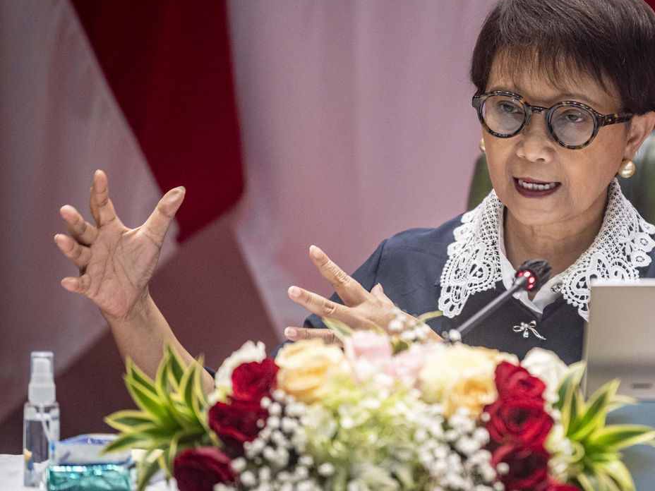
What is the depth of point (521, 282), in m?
4.769
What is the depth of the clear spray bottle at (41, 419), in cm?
483.9
